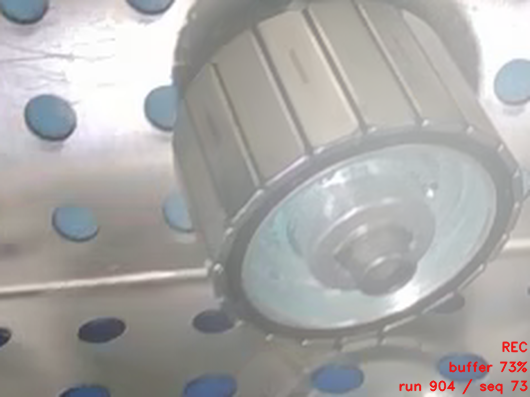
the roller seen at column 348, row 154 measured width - 3.2 cm
